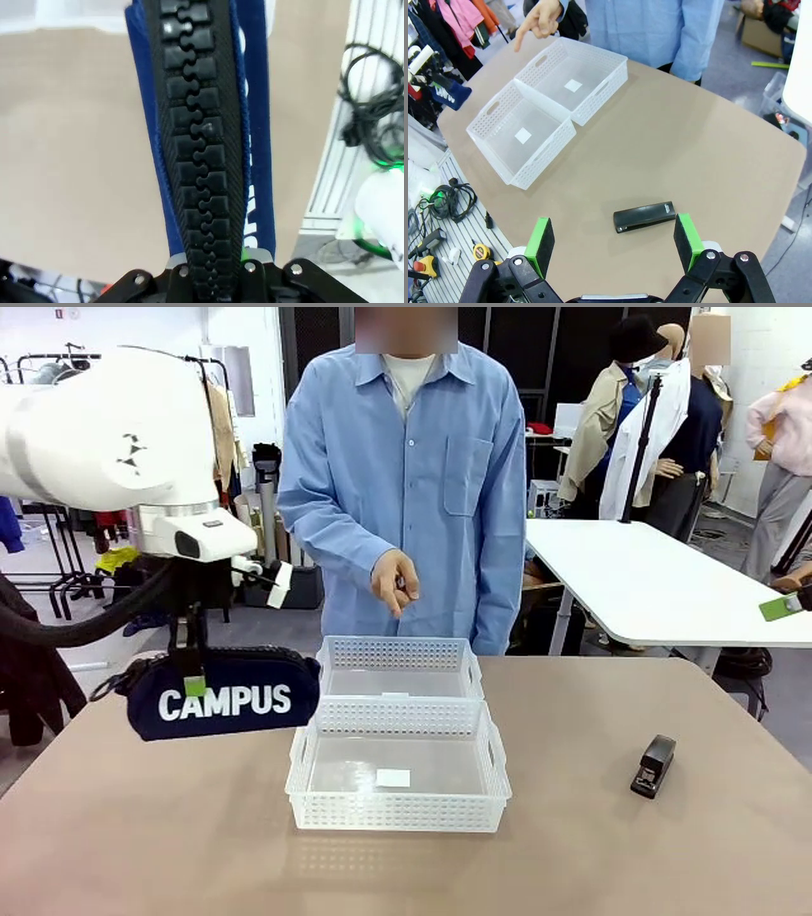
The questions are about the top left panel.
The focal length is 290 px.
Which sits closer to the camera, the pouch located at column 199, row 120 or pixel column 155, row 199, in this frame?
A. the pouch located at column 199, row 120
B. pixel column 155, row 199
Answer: A. the pouch located at column 199, row 120
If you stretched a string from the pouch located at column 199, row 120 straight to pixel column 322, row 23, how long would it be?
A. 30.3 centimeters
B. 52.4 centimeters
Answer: A. 30.3 centimeters
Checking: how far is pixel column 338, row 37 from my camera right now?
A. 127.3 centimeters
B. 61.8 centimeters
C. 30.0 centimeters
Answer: C. 30.0 centimeters
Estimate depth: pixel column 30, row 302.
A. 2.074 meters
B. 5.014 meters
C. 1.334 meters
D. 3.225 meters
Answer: C. 1.334 meters
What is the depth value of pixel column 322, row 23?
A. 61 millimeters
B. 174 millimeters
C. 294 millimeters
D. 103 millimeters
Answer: C. 294 millimeters
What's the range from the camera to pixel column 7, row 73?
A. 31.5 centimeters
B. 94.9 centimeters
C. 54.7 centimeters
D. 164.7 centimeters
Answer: A. 31.5 centimeters
